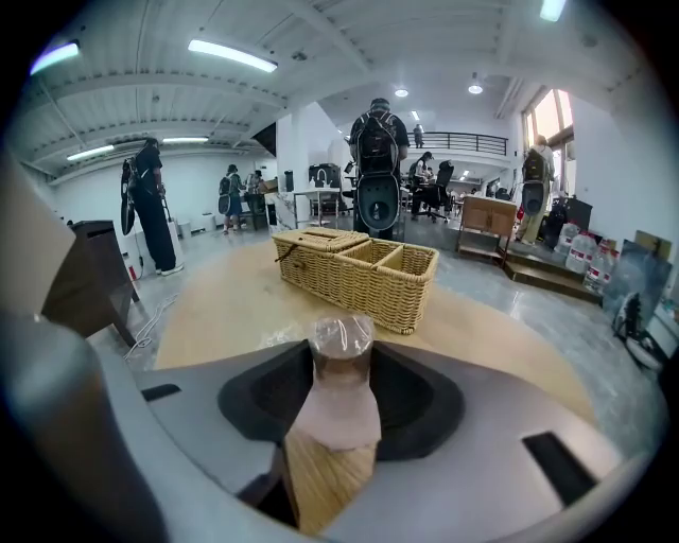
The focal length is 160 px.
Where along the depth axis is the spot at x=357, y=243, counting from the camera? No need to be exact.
Around 0.3 m.
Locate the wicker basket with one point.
x=355, y=266
